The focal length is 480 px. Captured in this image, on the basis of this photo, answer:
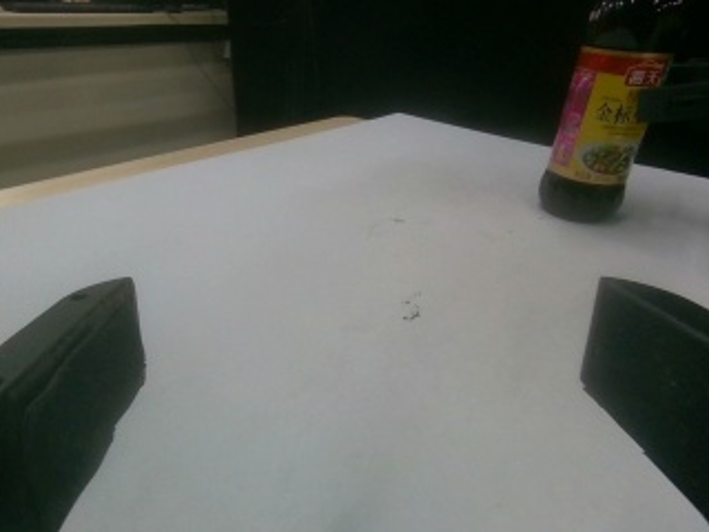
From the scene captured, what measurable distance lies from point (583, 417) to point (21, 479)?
22.5 cm

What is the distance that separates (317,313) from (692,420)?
21.5cm

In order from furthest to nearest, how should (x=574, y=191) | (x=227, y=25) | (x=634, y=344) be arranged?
1. (x=227, y=25)
2. (x=574, y=191)
3. (x=634, y=344)

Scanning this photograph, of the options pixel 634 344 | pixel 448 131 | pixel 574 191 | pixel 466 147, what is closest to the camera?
pixel 634 344

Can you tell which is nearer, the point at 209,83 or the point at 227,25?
the point at 227,25

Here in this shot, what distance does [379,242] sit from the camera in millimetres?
358

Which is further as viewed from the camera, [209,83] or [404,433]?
[209,83]

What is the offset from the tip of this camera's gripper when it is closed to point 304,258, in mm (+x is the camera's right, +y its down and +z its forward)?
(-34, -13, 213)

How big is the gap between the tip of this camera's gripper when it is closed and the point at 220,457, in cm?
11.3

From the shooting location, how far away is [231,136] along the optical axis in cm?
198.7

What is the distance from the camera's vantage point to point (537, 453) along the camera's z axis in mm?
204

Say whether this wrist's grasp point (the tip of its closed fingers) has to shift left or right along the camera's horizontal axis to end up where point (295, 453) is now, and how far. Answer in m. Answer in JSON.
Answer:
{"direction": "left", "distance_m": 0.023}

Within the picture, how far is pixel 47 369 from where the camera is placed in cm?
6.0

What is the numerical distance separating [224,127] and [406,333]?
1.869 meters

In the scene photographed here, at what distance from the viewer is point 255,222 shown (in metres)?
0.367

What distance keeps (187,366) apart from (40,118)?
1504 millimetres

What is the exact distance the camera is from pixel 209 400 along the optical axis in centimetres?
21.1

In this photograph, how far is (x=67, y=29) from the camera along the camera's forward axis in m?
0.988

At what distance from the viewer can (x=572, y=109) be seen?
39.3cm

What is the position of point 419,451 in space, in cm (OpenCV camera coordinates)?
(2.6, 7.6, 19.9)

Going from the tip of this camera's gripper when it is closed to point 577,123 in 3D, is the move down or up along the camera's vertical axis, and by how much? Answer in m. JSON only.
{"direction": "up", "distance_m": 0.120}

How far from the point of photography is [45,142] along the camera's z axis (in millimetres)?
1394

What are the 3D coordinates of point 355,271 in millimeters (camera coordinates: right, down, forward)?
(0, 4, 319)

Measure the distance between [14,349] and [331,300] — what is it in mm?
229

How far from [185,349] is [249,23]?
1.397m

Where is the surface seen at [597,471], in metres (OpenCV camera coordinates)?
(0.096, 0.082, 0.200)
